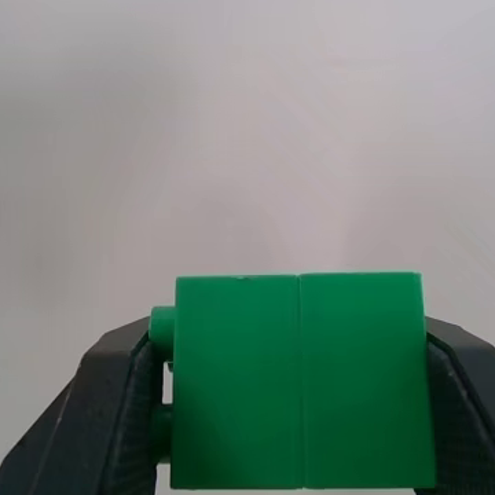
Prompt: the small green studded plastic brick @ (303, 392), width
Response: About 38 millimetres.

